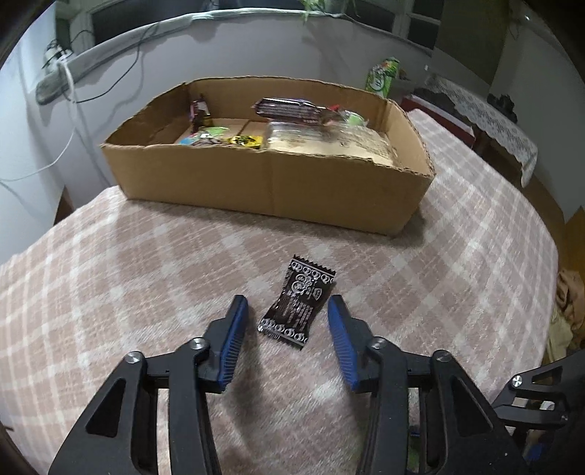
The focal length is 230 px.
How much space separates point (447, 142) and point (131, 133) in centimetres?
46.2

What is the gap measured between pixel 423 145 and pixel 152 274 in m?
0.22

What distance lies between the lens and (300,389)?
0.10 m

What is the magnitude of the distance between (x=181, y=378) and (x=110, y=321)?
10.4 cm

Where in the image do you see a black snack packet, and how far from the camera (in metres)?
[298,303], 0.124 metres

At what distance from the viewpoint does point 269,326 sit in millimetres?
122

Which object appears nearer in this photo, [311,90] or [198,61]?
[311,90]

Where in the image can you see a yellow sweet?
(246, 141)

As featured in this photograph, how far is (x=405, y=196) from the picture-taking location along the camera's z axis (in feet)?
0.42

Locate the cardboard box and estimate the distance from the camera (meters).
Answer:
[271,183], 0.136 meters

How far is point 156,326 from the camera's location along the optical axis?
4.59 inches

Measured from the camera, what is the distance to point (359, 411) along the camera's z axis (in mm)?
95

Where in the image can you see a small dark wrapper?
(199,110)

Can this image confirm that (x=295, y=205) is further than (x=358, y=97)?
No

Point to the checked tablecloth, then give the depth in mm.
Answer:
(110, 278), 130 mm

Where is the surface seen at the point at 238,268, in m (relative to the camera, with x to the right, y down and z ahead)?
(-0.033, 0.016, 0.145)

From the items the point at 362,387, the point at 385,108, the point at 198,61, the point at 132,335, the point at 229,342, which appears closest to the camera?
the point at 362,387

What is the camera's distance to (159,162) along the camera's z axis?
12.8cm

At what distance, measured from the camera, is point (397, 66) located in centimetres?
59.4

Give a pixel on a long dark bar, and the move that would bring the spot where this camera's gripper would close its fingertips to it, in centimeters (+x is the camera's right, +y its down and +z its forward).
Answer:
[289,109], offset (0.1, -14.7, 3.4)

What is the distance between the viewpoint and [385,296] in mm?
139

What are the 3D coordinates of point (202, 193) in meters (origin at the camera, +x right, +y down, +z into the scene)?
(-0.063, -0.036, 0.154)

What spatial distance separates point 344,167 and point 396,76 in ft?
2.85
